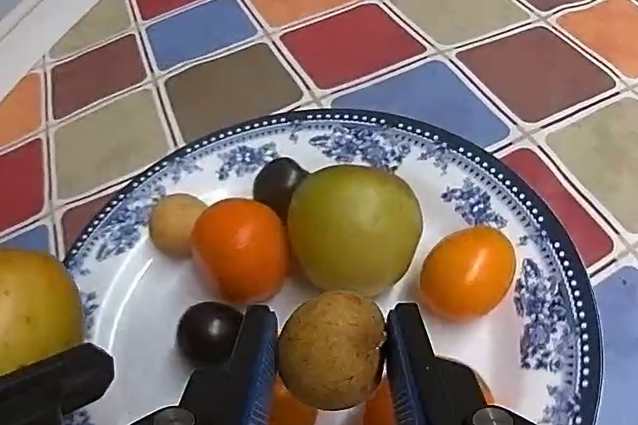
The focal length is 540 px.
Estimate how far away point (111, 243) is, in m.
0.222
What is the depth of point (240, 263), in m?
0.183
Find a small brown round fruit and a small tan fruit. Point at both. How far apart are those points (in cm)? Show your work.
Small brown round fruit: at (332, 348), depth ≈ 10.9 cm
Small tan fruit: at (178, 222), depth ≈ 21.0 cm
Difference in the image plane ≈ 6.4 cm
Depth difference = 21.0 - 10.9 = 10.1 cm
Distance = √(difference in the image plane² + depth difference²) = √(6.4² + 10.1²) = 12.0 cm
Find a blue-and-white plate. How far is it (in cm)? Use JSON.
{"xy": [549, 317], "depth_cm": 17.3}
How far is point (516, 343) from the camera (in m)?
0.173
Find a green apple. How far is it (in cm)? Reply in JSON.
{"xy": [354, 226], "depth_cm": 17.4}
